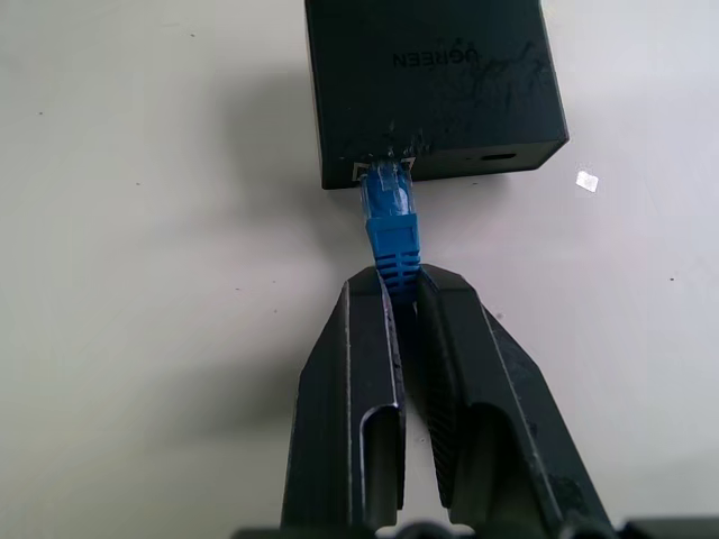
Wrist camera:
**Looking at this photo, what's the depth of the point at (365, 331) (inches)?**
~2.8 in.

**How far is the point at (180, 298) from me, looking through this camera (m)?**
~0.100 m.

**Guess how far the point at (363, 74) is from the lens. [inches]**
~3.5 in.

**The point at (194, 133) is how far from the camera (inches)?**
~4.3 in.

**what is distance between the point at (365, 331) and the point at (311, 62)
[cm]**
~5.6 cm.

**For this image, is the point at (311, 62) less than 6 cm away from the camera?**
No.

